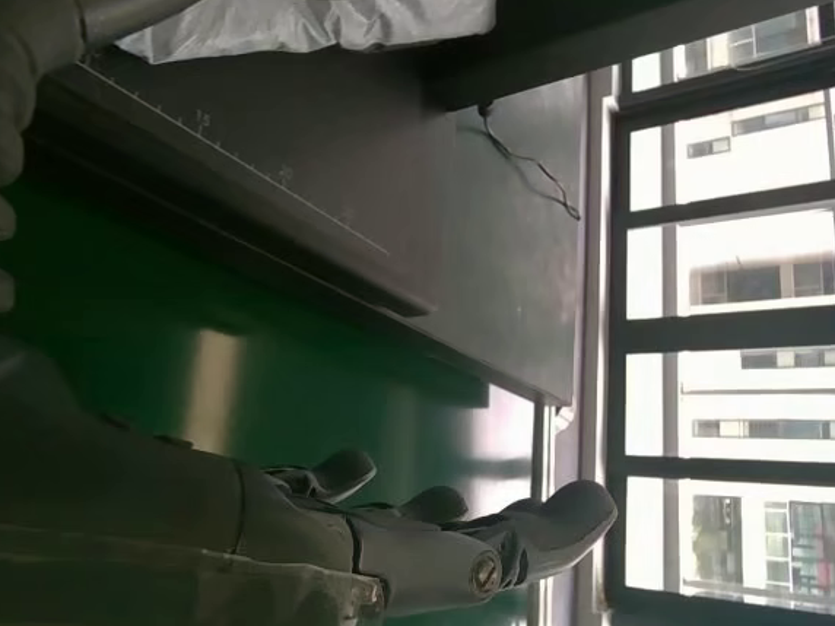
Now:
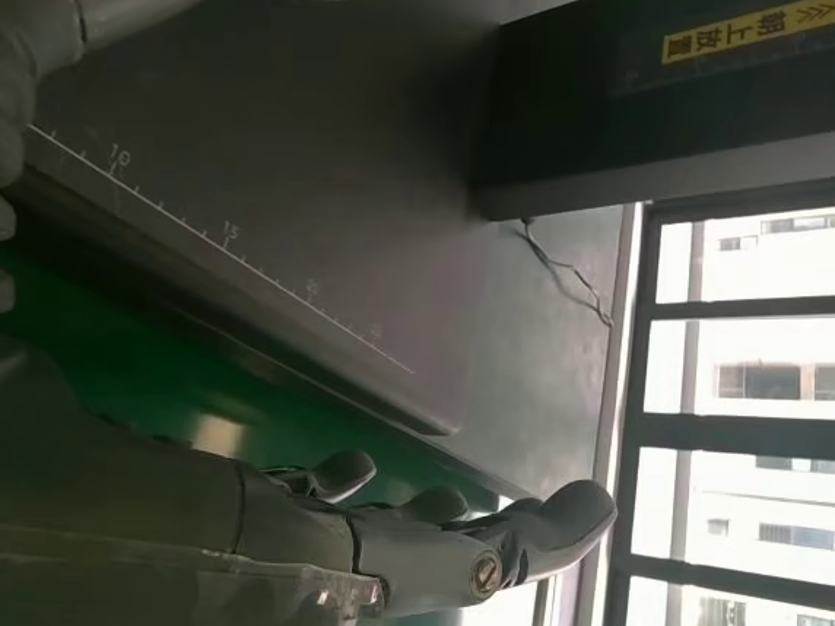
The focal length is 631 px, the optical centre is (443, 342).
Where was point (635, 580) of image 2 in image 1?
[632, 481]
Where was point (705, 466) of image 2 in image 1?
[691, 367]
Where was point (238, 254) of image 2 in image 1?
[213, 141]
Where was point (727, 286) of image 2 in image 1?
[703, 190]
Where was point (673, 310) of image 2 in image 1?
[648, 216]
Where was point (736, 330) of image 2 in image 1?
[712, 231]
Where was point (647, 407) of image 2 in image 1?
[630, 315]
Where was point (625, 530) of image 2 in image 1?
[618, 435]
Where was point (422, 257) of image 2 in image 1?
[386, 146]
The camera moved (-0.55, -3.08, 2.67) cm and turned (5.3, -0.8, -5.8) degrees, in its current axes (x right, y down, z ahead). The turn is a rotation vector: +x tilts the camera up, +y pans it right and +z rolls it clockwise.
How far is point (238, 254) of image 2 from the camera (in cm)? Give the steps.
In image 1: (213, 141)
Lens distortion: small
Without the rotation = (213, 141) rotated by (-5.3, 0.8, 5.8) degrees = (247, 183)
Parallax in y = 183 - 254 = -71 px
Pixels from centre = 183 - 342 = -159 px
Depth = (focal length × move down - pixels from centre × move ahead) / parallax = (631 × (-3.08) - (-159) × 2.67) / (-71) = (-1943.48 - (-424.53)) / (-71) = -1518.95 / (-71) = 21.4 cm
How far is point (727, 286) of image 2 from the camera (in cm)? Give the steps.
In image 1: (703, 190)
Lens distortion: small
Without the rotation = (703, 190) rotated by (-5.3, 0.8, 5.8) degrees = (720, 277)
Parallax in y = 277 - 286 = -9 px, too small to triangulate
Estimated depth ≈ 169.5 cm
